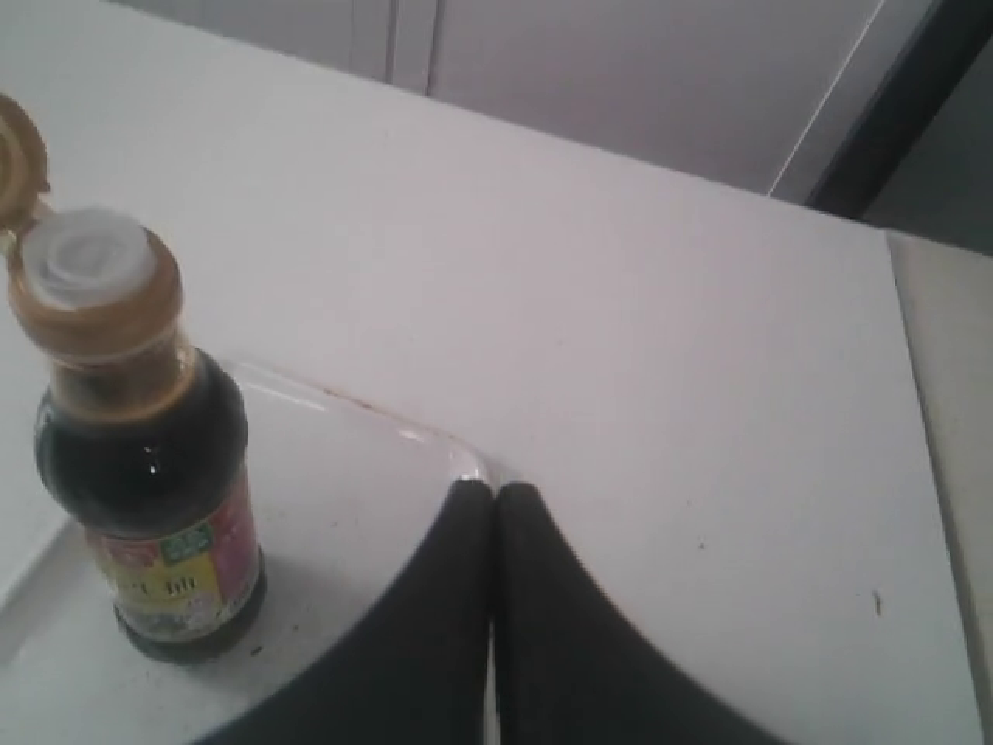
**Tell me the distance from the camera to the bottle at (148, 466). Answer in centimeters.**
The bottle at (148, 466) sits 24.2 centimeters from the camera.

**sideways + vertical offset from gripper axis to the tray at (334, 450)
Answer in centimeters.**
The alignment correction needed for the tray at (334, 450) in the tool frame is 8.9 centimeters left and 14.5 centimeters down.

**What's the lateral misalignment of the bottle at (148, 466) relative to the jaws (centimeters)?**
Centering the tool tip on the bottle at (148, 466) calls for a sideways translation of 10.7 centimeters left.

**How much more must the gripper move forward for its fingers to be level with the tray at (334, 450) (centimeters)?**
Along the tool axis, the tray at (334, 450) sits beyond the tool tip by 29.4 centimeters.

